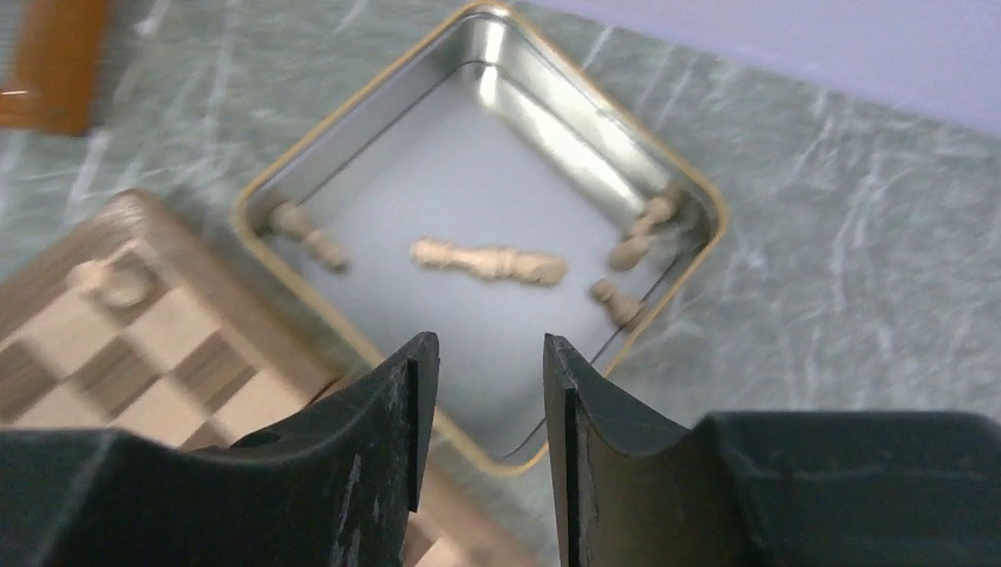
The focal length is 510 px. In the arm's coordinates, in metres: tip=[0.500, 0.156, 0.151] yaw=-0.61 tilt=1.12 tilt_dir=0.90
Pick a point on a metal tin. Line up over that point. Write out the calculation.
Metal tin: at (481, 152)
Where the gripper would land: (465, 376)
Offset right in the image ~ 0.005 m
Offset up in the image ~ 0.134 m
Image right, in the arm's axes = (cos(yaw), sin(yaw)) = (cos(-0.61), sin(-0.61)) = (0.820, -0.573)
Image up, in the arm's axes = (-sin(yaw), cos(yaw)) = (0.573, 0.820)
Move = offset right * image right + offset up * image up = 0.005 * (0.820, -0.573) + 0.134 * (0.573, 0.820) = (0.081, 0.107) m
New position = tip + move = (0.500, 0.156) + (0.081, 0.107) = (0.581, 0.263) m
Distance to move = sqrt(0.081**2 + 0.107**2) = 0.134 m
Already lined up (within 0.02 m)? 0.134 >= 0.02, so no
